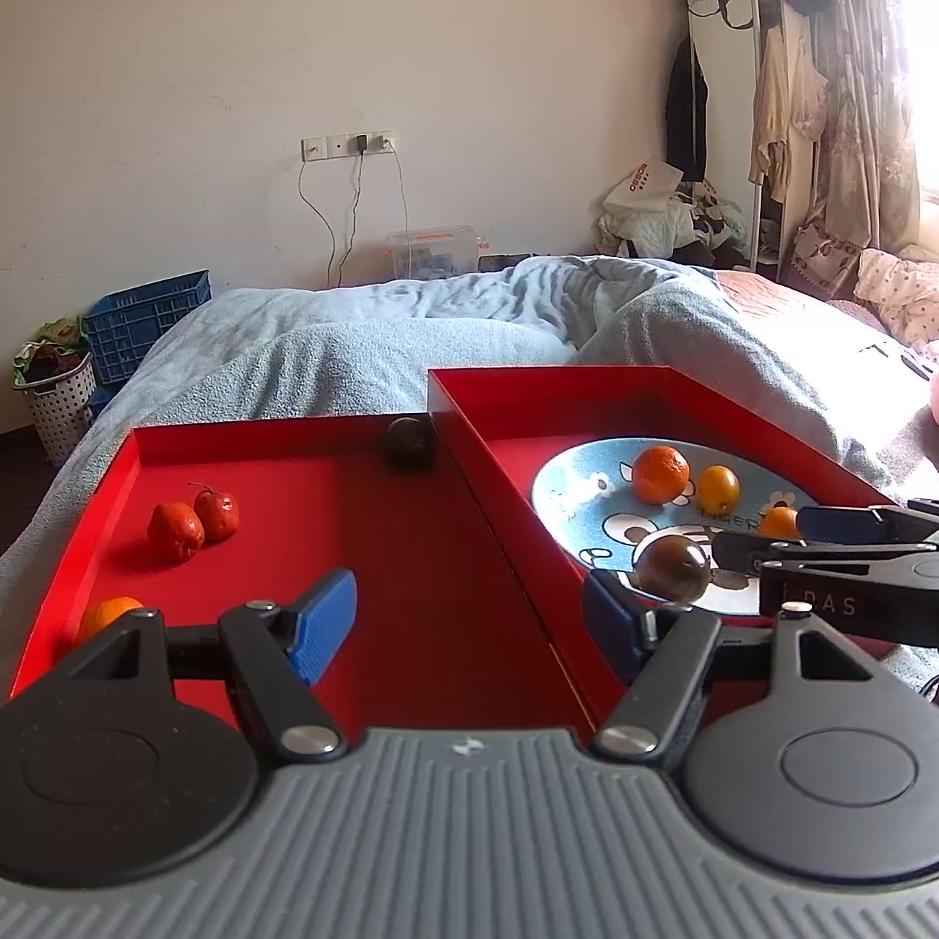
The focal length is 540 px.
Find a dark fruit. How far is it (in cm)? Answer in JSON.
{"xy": [408, 441], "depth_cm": 39.2}
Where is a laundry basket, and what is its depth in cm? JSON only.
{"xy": [56, 398], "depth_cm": 139.8}
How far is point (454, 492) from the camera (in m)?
0.360
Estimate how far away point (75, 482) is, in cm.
36.9
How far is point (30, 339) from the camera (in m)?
1.587
